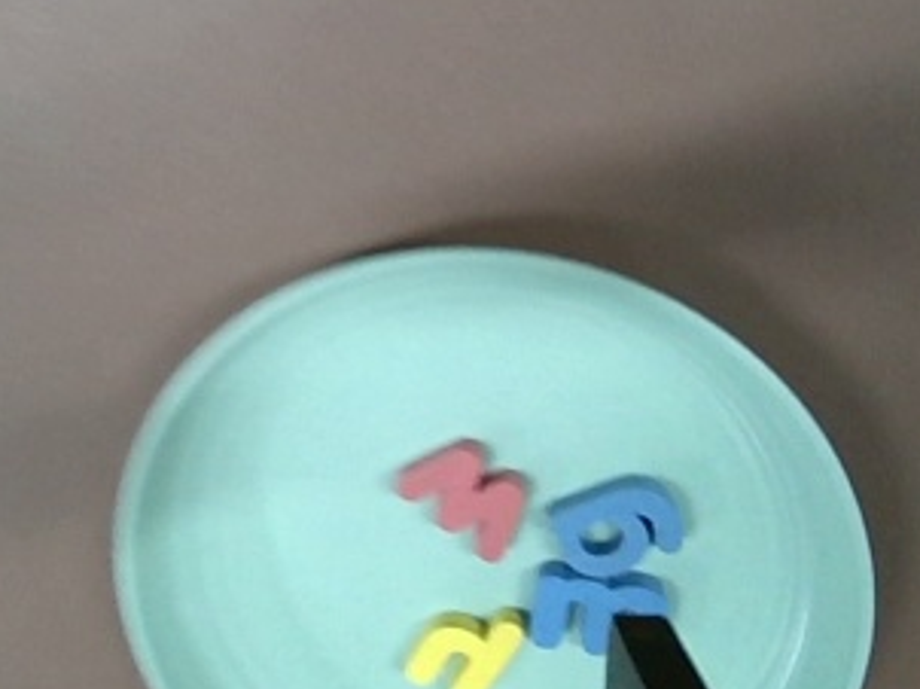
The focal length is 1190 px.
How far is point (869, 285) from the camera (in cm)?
29.9
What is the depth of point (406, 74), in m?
0.30
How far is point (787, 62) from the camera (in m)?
0.29
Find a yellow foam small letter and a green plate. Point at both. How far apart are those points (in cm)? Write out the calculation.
Yellow foam small letter: at (485, 647), depth: about 33.6 cm
Green plate: at (281, 580), depth: about 34.8 cm
Difference in the image plane: about 6.1 cm
Depth difference = 34.8 - 33.6 = 1.2 cm
Total distance = sqrt(difference in the image plane^2 + depth difference^2) = sqrt(6.1^2 + 1.2^2) = 6.2 cm
